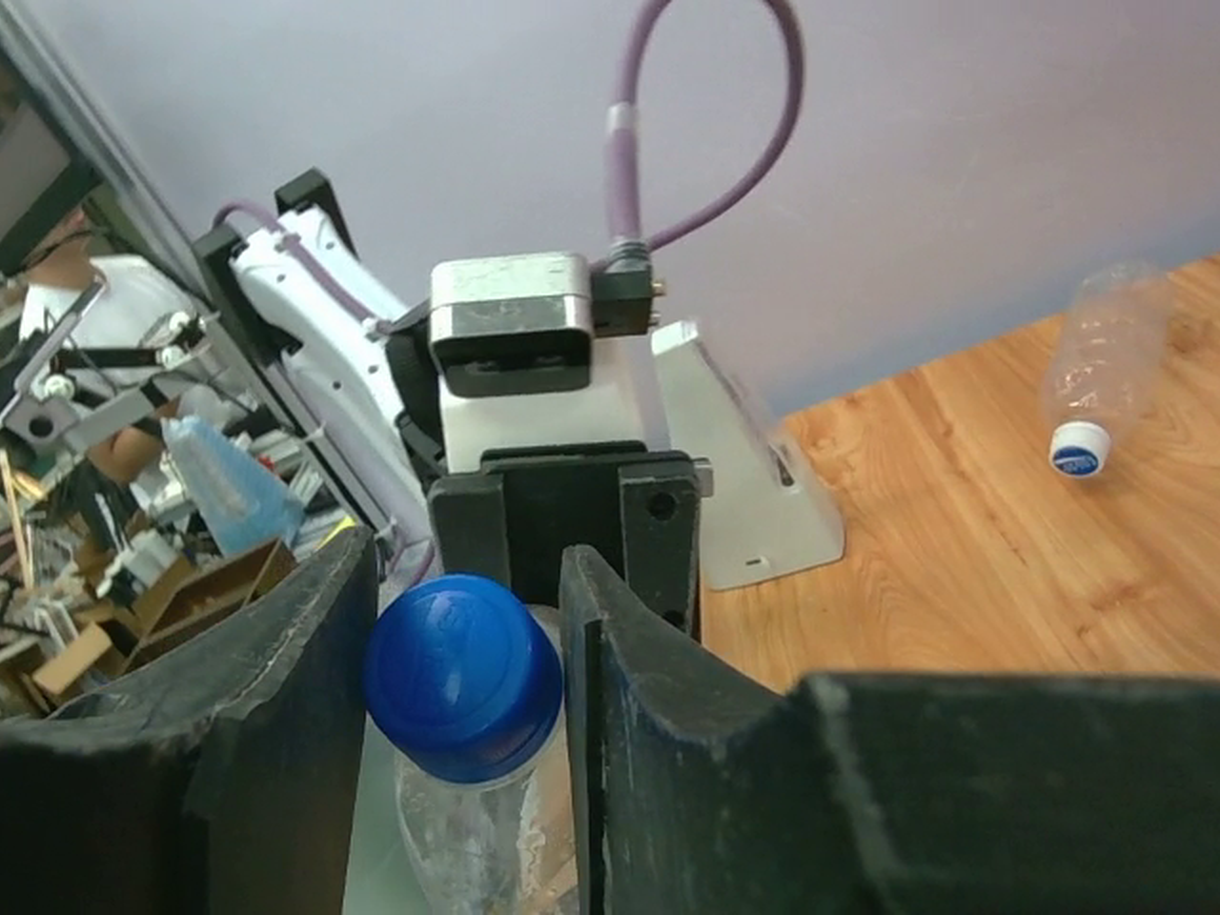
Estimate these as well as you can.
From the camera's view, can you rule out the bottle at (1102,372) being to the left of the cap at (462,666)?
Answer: yes
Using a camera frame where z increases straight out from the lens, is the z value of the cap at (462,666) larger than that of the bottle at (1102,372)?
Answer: no
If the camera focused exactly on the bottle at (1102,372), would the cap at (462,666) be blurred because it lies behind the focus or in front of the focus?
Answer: in front of the focus
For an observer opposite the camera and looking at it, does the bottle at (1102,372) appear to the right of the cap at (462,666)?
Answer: no
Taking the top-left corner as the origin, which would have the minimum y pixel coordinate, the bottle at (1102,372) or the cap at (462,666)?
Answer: the bottle
